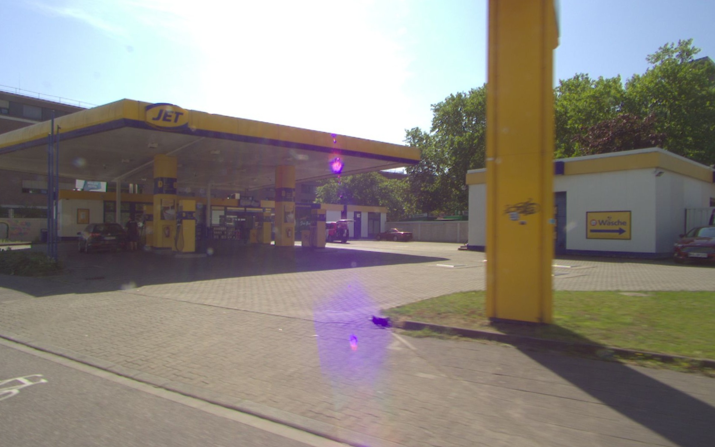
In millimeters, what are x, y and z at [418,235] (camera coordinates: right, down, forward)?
(6416, 1266, 44841)

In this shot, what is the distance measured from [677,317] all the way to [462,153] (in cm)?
4475

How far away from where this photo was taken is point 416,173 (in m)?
58.2

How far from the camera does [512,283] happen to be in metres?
5.91

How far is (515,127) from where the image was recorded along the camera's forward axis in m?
5.94

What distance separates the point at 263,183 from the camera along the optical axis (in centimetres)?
3463

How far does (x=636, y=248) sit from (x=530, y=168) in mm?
15922

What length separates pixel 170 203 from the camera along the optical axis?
2032 cm

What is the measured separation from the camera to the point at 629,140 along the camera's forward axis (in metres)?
32.4

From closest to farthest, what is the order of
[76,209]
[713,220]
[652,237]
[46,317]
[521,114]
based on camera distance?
[521,114] → [46,317] → [652,237] → [713,220] → [76,209]

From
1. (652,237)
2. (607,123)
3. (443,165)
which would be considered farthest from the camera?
(443,165)

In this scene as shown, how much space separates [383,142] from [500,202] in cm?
1593

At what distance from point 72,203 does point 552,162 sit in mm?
32863

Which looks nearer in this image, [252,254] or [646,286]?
[646,286]

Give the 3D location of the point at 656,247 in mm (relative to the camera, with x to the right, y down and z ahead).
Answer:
(12323, 951, 17949)

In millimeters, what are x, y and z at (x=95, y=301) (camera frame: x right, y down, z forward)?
(-5389, 1541, 8438)

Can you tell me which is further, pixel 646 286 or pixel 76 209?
pixel 76 209

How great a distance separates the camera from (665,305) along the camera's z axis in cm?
714

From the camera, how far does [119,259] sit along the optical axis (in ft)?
54.1

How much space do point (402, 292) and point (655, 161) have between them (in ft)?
46.8

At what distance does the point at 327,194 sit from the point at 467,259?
33334 mm

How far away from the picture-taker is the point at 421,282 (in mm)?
11521

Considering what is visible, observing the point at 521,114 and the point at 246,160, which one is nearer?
the point at 521,114
